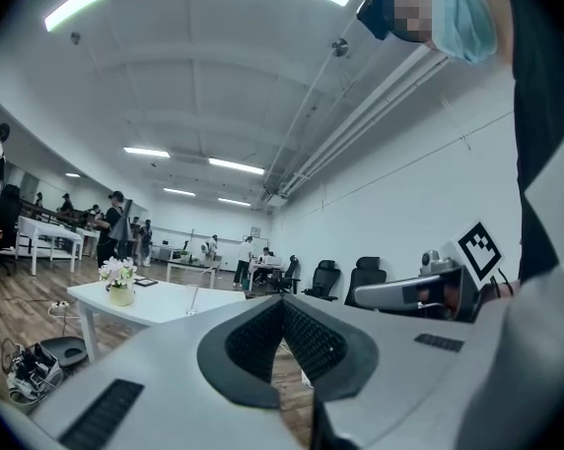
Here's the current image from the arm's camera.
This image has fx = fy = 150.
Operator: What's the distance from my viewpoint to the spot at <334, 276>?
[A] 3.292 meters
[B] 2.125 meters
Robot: B
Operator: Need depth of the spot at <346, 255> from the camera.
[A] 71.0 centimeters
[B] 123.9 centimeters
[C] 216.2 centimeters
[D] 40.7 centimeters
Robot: C
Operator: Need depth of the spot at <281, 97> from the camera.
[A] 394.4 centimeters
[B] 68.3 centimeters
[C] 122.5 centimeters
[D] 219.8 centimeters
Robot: D
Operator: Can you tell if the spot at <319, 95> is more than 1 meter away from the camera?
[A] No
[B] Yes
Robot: B
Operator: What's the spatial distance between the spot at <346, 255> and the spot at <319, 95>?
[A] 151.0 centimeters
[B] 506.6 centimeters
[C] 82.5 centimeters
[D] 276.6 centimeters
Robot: D
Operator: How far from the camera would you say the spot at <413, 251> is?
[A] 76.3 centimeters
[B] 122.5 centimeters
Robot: B
